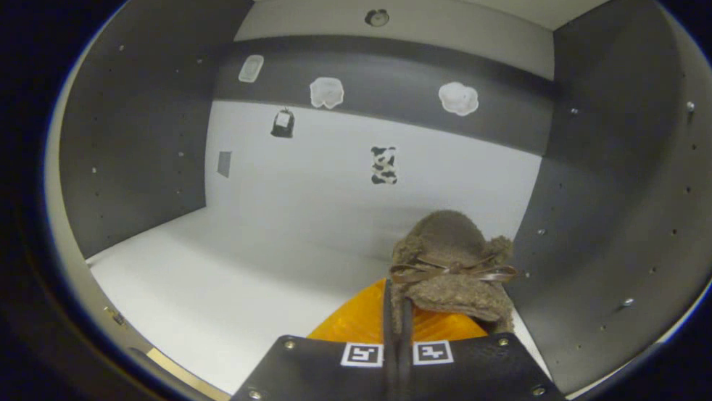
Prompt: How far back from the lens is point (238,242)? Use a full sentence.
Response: Seen from the camera, point (238,242) lies at a depth of 0.296 m.

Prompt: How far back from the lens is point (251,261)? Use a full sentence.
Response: Seen from the camera, point (251,261) lies at a depth of 0.266 m.

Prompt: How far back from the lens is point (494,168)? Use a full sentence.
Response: Seen from the camera, point (494,168) lies at a depth of 0.242 m.

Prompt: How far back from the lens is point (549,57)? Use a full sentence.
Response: Seen from the camera, point (549,57) lies at a depth of 0.170 m.

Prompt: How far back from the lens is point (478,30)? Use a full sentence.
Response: Seen from the camera, point (478,30) lies at a depth of 0.187 m.

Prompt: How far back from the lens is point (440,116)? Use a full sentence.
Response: Seen from the camera, point (440,116) lies at a depth of 0.237 m.

